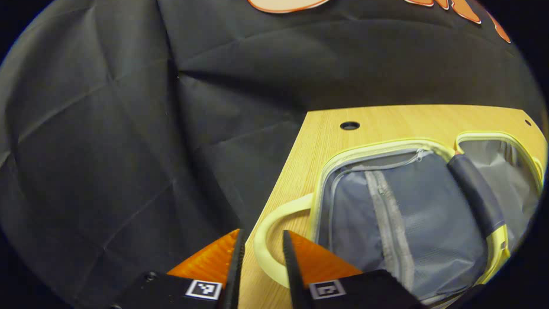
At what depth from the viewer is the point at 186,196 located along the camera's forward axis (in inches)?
22.45

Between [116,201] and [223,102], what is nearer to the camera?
[116,201]

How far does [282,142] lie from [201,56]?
0.462 meters

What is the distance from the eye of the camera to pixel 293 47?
473 millimetres

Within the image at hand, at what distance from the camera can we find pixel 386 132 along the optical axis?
1.346ft

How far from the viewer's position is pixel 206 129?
2.104 ft

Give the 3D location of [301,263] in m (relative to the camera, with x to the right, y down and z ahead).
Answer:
(0.016, 0.070, 0.089)

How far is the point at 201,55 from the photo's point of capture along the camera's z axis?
1.731 feet

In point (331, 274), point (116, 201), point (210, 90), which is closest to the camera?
point (331, 274)

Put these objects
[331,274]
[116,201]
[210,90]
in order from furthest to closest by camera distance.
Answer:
[210,90], [116,201], [331,274]

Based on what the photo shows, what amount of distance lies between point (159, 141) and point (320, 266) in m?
0.569

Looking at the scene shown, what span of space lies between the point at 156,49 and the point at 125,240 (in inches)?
27.17

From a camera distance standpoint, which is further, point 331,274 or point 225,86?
point 225,86

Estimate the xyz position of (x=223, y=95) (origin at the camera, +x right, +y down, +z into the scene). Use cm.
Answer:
(-17.6, -23.5, 61.2)

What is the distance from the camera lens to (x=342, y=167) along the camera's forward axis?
0.277m

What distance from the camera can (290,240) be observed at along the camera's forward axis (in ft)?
0.397

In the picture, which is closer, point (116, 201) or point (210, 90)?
point (116, 201)

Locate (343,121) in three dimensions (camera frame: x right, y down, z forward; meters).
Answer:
(0.203, -0.109, 0.515)

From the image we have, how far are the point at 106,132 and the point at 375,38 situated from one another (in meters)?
0.805

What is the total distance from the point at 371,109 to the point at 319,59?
24.6cm

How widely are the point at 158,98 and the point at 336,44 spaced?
57.3cm

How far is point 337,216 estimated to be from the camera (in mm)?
217

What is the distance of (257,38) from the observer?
0.472 m
